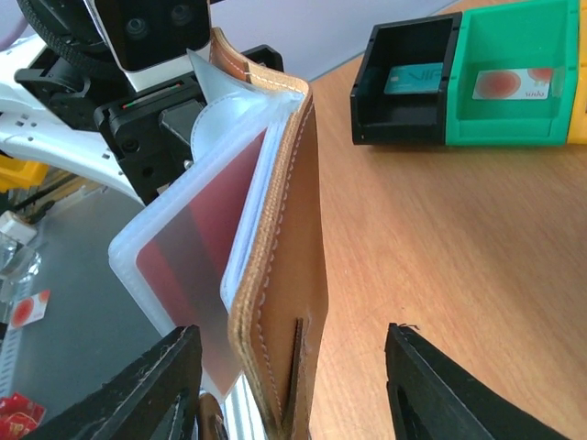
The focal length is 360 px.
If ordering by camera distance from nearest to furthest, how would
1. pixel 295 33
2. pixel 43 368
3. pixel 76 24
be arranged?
pixel 76 24 < pixel 43 368 < pixel 295 33

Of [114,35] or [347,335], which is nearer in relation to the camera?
[114,35]

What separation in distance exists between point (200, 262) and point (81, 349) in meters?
0.583

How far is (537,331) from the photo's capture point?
33.2 cm

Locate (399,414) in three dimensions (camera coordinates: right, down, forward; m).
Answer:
(0.026, 0.047, 0.085)

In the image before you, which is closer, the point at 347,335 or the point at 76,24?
the point at 76,24

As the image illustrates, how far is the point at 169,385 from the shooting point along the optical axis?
2.91 inches

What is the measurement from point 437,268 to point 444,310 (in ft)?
0.156

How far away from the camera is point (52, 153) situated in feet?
1.347

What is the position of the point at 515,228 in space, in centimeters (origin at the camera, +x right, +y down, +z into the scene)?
(24.2, 1.2, 38.6)

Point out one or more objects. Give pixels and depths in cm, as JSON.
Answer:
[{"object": "red card", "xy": [207, 225], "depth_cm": 8.5}, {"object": "teal card", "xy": [413, 78], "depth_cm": 53.0}, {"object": "pale card", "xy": [514, 84], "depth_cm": 47.0}]

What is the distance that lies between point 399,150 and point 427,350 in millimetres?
455

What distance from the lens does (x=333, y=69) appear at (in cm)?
67.6

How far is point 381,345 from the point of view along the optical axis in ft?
1.254

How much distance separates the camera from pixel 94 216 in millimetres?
706

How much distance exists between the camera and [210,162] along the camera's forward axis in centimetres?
8.5

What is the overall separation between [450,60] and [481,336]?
1.049 feet

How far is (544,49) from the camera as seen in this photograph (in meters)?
0.459
